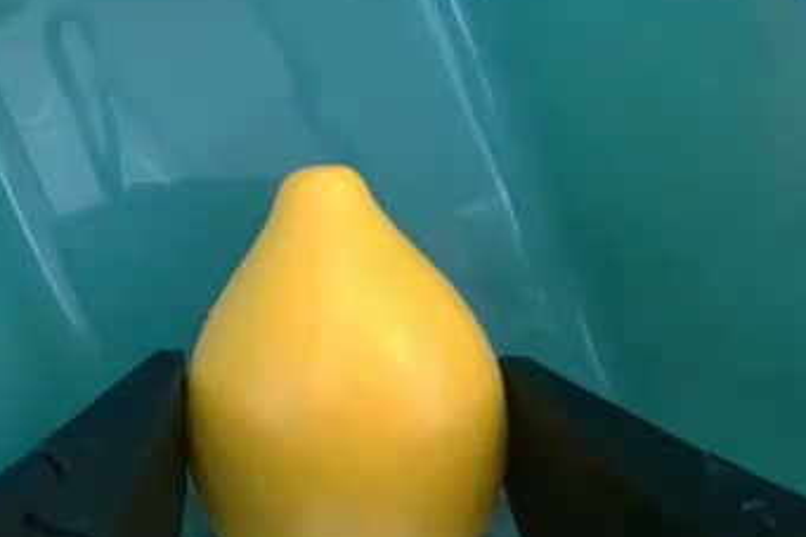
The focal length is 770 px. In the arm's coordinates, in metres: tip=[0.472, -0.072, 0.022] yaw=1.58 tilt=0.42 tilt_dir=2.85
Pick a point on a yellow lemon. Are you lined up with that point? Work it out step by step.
Yellow lemon: at (346, 400)
Where the gripper would land: (360, 398)
Error right in the image ≈ -0.007 m
Error up in the image ≈ 0.003 m
Image right, in the arm's axes = (cos(yaw), sin(yaw)) = (cos(1.58), sin(1.58)) = (-0.009, 1.000)
Image up, in the arm's axes = (-sin(yaw), cos(yaw)) = (-1.000, -0.009)
Move = error right × image right + error up × image up = -0.007 × (-0.009, 1.000) + 0.003 × (-1.000, -0.009) = (-0.003, -0.007) m
New position = tip + move = (0.472, -0.072) + (-0.003, -0.007) = (0.469, -0.079) m
Distance to move = √((-0.003)² + (-0.007)²) = 0.008 m
Lined up (within 0.02 m)? 0.008 < 0.02, so yes
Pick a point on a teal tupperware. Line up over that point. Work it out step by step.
Teal tupperware: at (639, 140)
Where the gripper would land: (360, 398)
Error right in the image ≈ 0.039 m
Error up in the image ≈ 0.038 m
Image right, in the arm's axes = (cos(yaw), sin(yaw)) = (cos(1.58), sin(1.58)) = (-0.009, 1.000)
Image up, in the arm's axes = (-sin(yaw), cos(yaw)) = (-1.000, -0.009)
Move = error right × image right + error up × image up = 0.039 × (-0.009, 1.000) + 0.038 × (-1.000, -0.009) = (-0.038, 0.039) m
New position = tip + move = (0.472, -0.072) + (-0.038, 0.039) = (0.434, -0.033) m
Distance to move = √((-0.038)² + 0.039²) = 0.054 m
Lined up before the move (within 0.02 m)? 0.054 ≥ 0.02, so no
